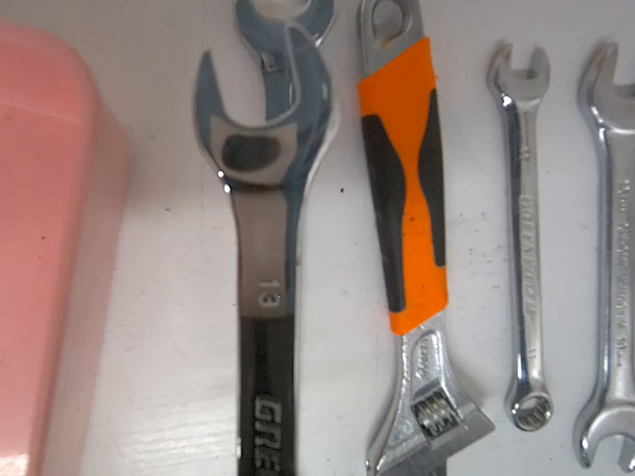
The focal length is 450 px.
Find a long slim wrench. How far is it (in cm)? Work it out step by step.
Position in the image: (619, 110)
Edges: (611, 435), (623, 85)
Apparent size = √((623 - 611)² + (435 - 85)²) = 350 px
Actual size ≈ 15.2 cm
Distance = focal length · actual size / apparent size = 450 · 15.2 / 350 = 19.5 cm
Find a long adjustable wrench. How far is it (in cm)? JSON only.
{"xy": [435, 422], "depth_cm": 20.4}
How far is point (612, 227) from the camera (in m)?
0.203
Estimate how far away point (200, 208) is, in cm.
18.4
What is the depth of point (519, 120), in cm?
19.0
